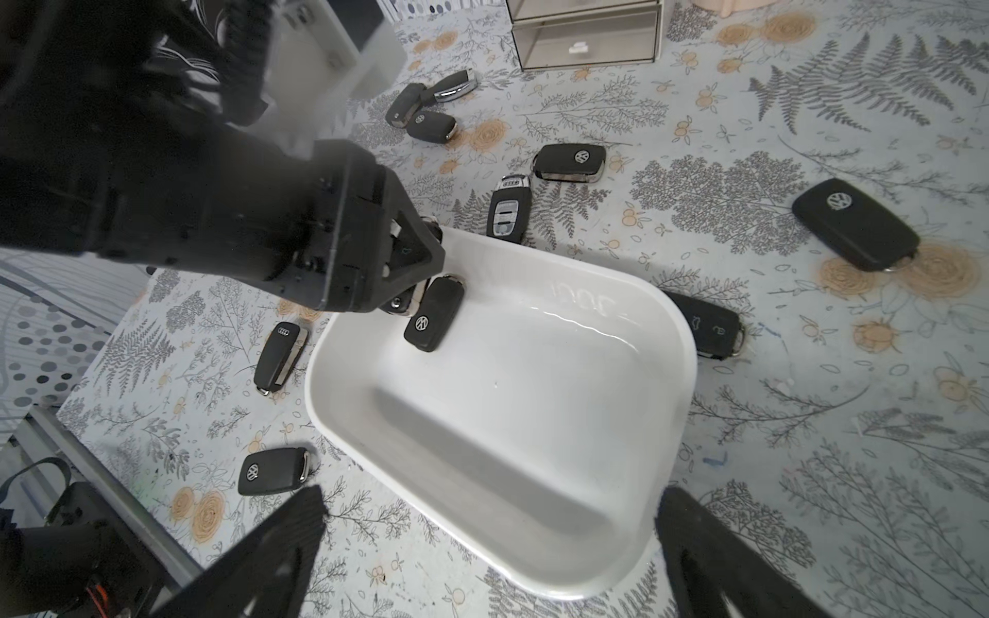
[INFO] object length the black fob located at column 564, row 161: 6.6 centimetres.
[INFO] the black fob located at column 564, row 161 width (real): 3.6 centimetres.
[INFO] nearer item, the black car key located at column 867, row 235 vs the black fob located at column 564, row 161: The black car key.
